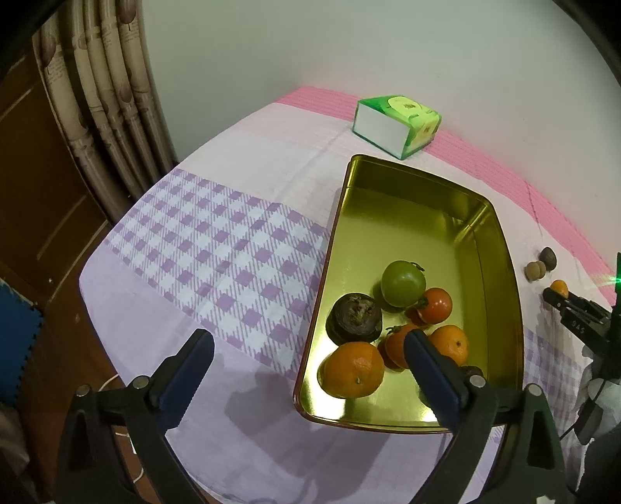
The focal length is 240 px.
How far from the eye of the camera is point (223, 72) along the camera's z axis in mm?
495

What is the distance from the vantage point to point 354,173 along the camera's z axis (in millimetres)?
239

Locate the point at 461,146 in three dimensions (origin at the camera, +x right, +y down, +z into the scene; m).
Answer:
(0.312, -0.241, 0.374)

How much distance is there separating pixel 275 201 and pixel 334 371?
177mm

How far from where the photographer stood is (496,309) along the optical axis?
0.580 feet

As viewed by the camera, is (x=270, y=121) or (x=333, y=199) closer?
(x=333, y=199)

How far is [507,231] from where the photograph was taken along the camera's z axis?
10.25 inches

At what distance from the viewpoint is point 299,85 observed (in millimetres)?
468

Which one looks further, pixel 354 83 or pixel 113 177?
pixel 113 177

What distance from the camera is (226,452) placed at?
0.125 meters

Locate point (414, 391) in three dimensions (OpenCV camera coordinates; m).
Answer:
(0.083, 0.100, 0.156)

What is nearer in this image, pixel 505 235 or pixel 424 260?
pixel 424 260

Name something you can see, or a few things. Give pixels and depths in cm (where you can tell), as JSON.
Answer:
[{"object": "curtain", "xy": [104, 96]}, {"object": "green tissue pack", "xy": [398, 120], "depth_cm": 26.9}, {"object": "gold-lined toffee tin", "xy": [501, 271], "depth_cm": 18.1}, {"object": "lilac checked cloth", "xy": [217, 240], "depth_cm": 21.6}]

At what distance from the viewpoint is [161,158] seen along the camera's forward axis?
32.61 inches

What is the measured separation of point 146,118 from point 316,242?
0.966m

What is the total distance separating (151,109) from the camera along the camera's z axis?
0.649m

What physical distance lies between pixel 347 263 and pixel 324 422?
136 millimetres

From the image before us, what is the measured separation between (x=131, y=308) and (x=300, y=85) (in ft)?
1.906
